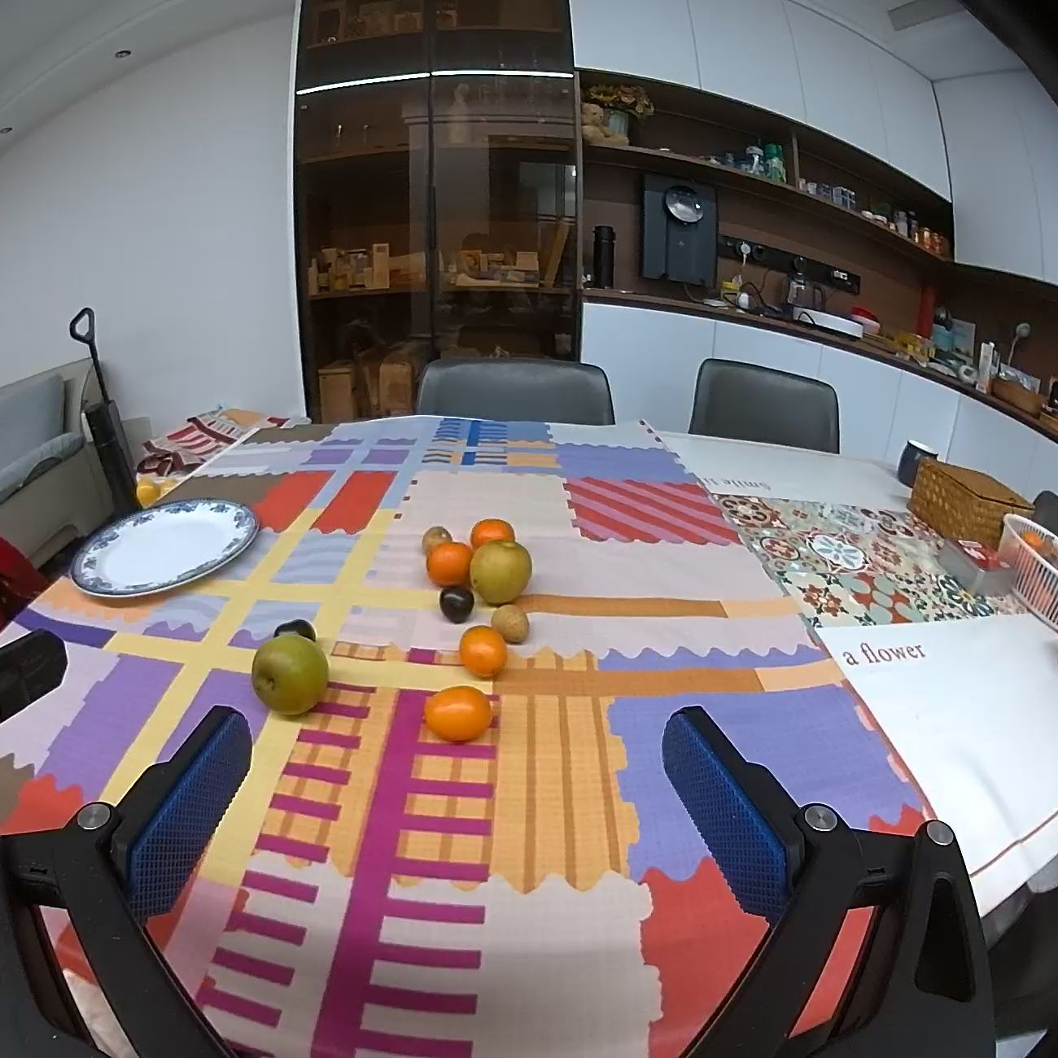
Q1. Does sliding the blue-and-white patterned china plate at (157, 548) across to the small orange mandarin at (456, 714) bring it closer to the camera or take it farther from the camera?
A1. closer

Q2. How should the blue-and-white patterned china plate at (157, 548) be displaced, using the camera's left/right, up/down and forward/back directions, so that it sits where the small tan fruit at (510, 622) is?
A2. right by 358 millimetres, down by 56 millimetres, back by 127 millimetres

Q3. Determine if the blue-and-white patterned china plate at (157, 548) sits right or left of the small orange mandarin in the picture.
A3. left

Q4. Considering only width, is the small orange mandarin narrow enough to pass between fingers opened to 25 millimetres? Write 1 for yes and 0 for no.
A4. 0

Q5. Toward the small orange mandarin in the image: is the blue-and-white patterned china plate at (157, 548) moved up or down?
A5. down

